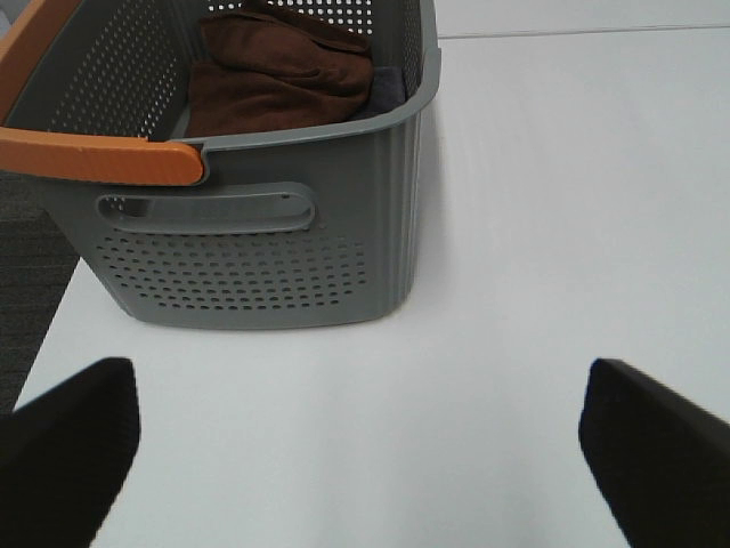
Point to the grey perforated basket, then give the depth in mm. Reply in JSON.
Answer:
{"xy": [262, 263], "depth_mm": 328}

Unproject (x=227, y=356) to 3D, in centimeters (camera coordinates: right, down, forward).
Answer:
(-9.3, 7.4, 38.8)

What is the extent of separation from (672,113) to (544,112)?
11.1 cm

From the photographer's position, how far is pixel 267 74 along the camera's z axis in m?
0.499

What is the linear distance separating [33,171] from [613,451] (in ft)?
0.877

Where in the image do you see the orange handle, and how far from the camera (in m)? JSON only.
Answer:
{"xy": [103, 153], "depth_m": 0.252}

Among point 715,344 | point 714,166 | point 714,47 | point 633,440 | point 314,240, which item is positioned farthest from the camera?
point 714,47

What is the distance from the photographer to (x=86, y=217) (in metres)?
0.301

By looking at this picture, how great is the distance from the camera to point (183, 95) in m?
0.545

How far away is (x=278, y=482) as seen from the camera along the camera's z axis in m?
0.333

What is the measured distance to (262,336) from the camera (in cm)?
39.5

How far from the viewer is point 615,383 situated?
108 millimetres

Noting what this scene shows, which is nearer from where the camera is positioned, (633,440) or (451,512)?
(633,440)

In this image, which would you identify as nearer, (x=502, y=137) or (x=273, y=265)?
(x=273, y=265)

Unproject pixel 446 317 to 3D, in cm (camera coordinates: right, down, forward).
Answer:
(5.8, 4.8, 39.3)

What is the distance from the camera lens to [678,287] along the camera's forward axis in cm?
39.7

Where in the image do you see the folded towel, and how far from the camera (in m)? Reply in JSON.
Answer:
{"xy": [278, 74], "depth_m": 0.495}

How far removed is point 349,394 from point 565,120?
1.062 ft

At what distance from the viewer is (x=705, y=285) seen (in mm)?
396

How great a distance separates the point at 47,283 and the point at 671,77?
132.8 cm
